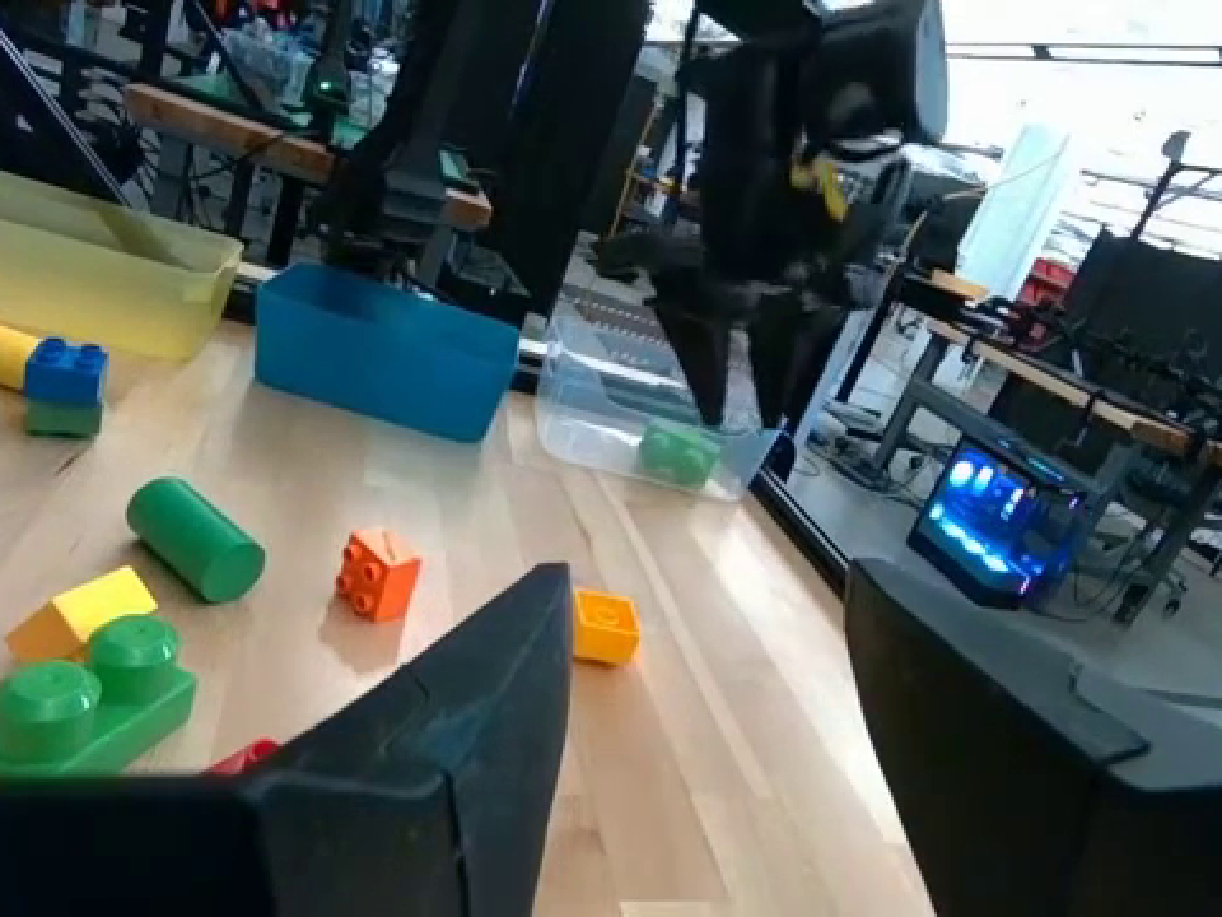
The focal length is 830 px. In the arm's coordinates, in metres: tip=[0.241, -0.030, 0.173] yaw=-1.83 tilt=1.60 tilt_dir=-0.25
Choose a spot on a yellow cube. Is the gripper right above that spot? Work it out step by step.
Yellow cube: at (54, 635)
Spot straight below the gripper: below the picture
Error right in the picture ≈ -0.158 m
Error up in the picture ≈ 0.142 m
Picture right, in the arm's axes = (cos(yaw), sin(yaw)) = (cos(-1.83), sin(-1.83)) = (-0.256, -0.967)
Picture up, in the arm's axes = (-sin(yaw), cos(yaw)) = (0.967, -0.256)
Move = error right × picture right + error up × picture up = -0.158 × (-0.256, -0.967) + 0.142 × (0.967, -0.256) = (0.178, 0.116) m
Goal = tip + move = (0.241, -0.030) + (0.178, 0.116) = (0.419, 0.086) m
Distance to move = √(0.178² + 0.116²) = 0.212 m
Lined up (within 0.02 m)? 0.212 ≥ 0.02, so no
